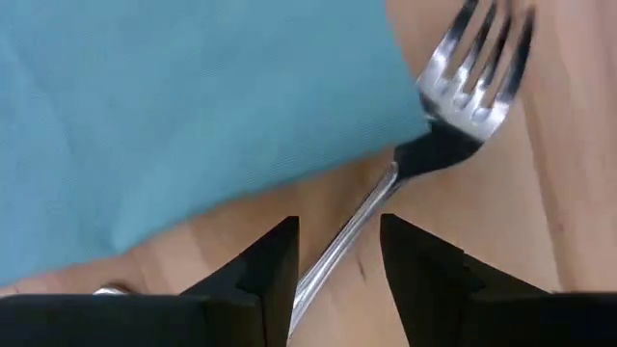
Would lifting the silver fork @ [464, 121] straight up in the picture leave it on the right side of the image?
Yes.

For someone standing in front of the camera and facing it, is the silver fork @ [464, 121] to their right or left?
Left.

